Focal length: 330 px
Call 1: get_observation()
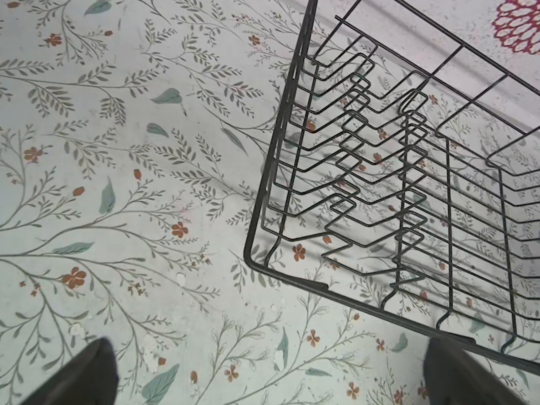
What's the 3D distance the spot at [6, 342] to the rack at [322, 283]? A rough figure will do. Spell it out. Twenty-seven centimetres
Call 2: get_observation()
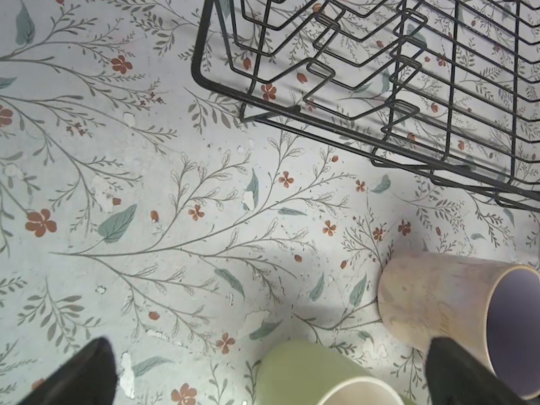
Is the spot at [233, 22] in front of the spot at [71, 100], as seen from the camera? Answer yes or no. No
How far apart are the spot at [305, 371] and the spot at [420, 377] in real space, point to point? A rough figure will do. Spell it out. Nineteen centimetres
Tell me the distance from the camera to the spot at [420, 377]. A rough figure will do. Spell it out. Thirty-six centimetres
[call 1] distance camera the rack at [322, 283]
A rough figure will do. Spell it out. Thirty-six centimetres
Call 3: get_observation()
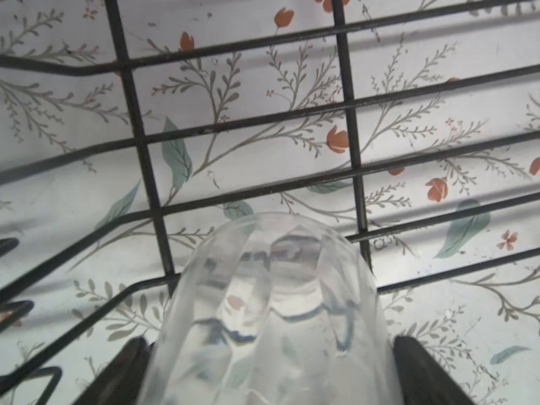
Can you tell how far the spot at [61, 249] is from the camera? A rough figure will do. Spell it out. Fifteen centimetres
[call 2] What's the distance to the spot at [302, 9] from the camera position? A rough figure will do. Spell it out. Thirty-two centimetres
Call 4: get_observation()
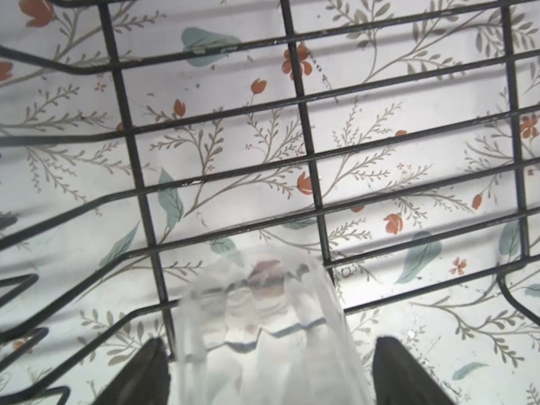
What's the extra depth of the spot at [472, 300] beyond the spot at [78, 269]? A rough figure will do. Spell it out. Three centimetres
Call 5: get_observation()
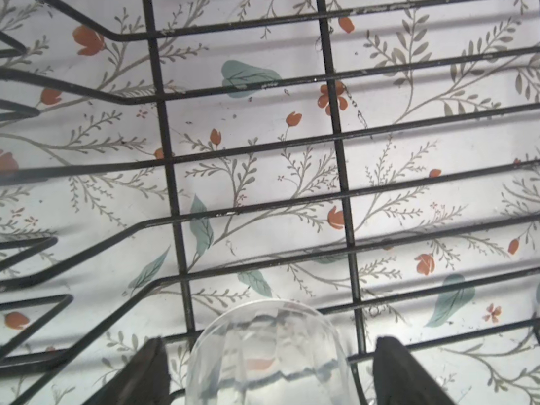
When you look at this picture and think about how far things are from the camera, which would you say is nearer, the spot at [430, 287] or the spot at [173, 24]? The spot at [173, 24]
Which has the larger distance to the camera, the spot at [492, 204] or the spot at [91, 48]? The spot at [492, 204]
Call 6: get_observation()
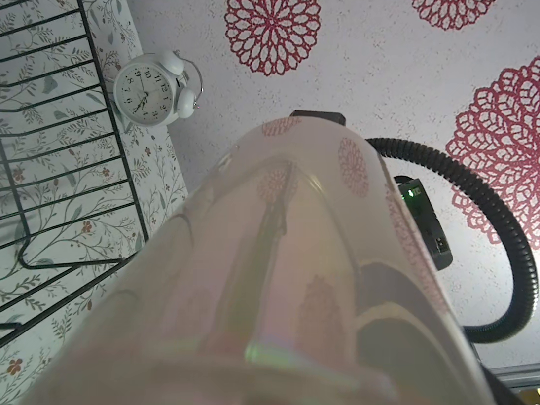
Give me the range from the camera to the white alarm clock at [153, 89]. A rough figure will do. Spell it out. Fifty-four centimetres
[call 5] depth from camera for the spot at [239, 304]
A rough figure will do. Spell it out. Nineteen centimetres
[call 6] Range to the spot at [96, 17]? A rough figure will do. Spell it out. Fifty-six centimetres
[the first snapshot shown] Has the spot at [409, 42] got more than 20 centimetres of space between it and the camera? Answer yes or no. Yes
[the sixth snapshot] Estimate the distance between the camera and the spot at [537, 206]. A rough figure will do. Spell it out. Sixty-nine centimetres
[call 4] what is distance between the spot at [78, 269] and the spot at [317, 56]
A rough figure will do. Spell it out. Sixteen centimetres
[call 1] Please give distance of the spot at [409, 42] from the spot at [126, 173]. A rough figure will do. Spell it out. Forty-eight centimetres
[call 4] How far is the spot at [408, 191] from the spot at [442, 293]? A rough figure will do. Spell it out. Six centimetres
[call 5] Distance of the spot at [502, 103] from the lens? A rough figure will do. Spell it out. Eighteen centimetres
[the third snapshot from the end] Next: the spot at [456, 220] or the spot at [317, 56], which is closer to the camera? The spot at [317, 56]
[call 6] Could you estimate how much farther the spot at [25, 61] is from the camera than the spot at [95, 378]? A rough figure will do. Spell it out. Thirty-two centimetres
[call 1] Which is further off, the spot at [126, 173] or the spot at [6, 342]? The spot at [126, 173]
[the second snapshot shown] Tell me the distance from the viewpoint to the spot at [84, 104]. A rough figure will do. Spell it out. Twenty-five centimetres
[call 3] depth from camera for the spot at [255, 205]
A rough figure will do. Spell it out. Fifteen centimetres
